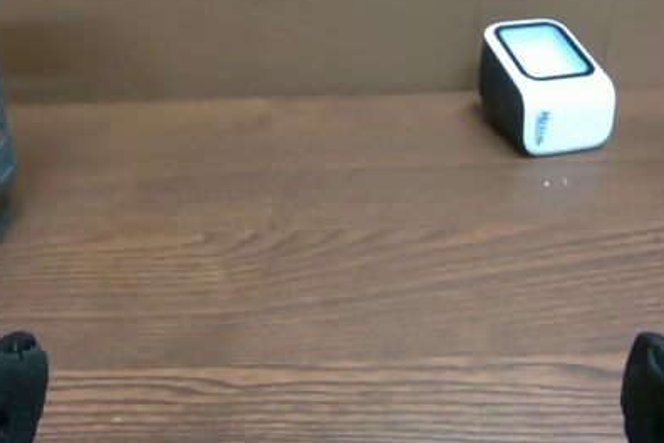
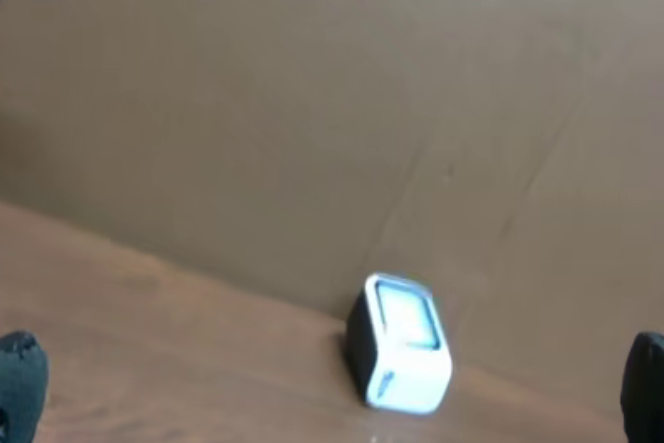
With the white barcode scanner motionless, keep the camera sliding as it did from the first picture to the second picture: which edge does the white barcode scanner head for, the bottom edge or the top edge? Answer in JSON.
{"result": "the bottom edge"}
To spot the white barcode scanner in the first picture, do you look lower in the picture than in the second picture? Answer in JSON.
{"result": "no"}
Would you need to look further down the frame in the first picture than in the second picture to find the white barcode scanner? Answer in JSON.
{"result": "no"}
